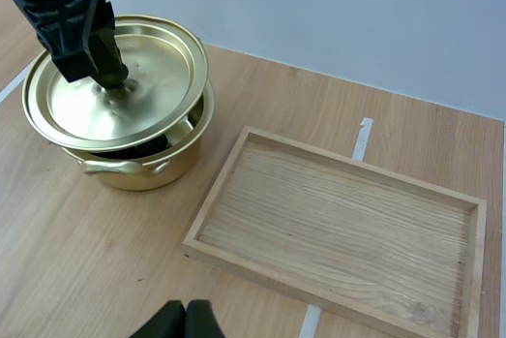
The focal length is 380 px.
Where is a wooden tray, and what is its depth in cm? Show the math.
Position in the image: (376, 246)
Edges: (216, 182), (480, 284)
Size in pixels = √((480 − 216)² + (284 − 182)²) = 283 px
True size ≈ 25.9 cm
Distance = focal length × true size ÷ size in pixels = 380 × 25.9 ÷ 283 = 34.8 cm
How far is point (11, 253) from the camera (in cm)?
37.0
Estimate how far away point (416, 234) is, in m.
0.37
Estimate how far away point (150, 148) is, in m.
0.35
